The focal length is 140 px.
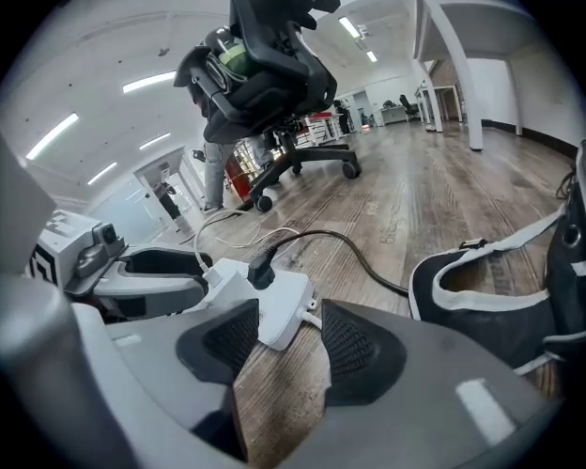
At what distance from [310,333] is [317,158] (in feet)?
1.953

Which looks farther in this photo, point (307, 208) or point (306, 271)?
point (307, 208)

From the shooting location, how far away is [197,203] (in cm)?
196.0

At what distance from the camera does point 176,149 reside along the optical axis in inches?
41.63

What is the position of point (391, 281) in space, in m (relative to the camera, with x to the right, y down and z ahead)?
(0.117, 0.057, 0.145)

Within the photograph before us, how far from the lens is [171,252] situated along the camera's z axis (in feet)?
0.432

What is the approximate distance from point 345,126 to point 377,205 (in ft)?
16.965

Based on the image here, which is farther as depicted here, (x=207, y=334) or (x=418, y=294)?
(x=418, y=294)

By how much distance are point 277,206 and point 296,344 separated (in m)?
0.477

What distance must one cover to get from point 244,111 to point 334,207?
0.460 meters

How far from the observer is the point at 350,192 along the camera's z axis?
392 mm

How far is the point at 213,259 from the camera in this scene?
385 mm

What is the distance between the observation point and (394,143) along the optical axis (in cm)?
79.3

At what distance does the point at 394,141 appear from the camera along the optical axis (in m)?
0.858

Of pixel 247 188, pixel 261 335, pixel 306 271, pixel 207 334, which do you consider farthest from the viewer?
pixel 247 188

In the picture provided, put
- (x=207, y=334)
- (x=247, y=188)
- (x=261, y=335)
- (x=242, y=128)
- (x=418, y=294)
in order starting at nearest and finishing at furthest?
1. (x=207, y=334)
2. (x=418, y=294)
3. (x=261, y=335)
4. (x=242, y=128)
5. (x=247, y=188)

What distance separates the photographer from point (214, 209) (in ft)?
3.671

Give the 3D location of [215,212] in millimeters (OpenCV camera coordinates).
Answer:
(-640, -177, 1074)

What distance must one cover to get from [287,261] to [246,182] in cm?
101.4

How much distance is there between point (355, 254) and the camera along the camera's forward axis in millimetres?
204

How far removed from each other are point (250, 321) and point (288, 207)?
1.388ft

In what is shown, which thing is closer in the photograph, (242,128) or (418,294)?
(418,294)

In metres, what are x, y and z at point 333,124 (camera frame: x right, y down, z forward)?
(1.097, -2.933, 3.117)
